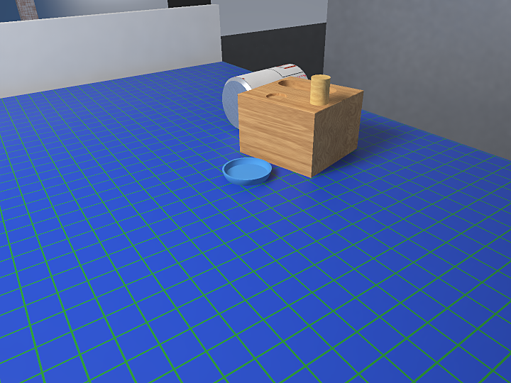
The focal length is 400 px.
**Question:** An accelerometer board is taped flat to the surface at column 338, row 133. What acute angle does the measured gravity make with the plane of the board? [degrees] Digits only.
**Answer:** 0

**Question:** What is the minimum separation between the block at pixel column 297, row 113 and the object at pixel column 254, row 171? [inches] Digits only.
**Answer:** 0.5

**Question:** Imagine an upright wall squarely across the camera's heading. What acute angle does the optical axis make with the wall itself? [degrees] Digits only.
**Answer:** 60

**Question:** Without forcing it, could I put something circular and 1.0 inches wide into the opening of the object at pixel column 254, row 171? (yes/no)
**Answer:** yes

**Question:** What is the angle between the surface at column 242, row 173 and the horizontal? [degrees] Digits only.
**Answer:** 0

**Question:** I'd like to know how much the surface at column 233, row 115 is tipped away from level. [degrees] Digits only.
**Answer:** 90

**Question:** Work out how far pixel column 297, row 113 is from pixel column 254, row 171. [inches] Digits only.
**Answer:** 3.2

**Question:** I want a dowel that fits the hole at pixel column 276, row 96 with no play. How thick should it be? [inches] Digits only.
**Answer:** 0.9

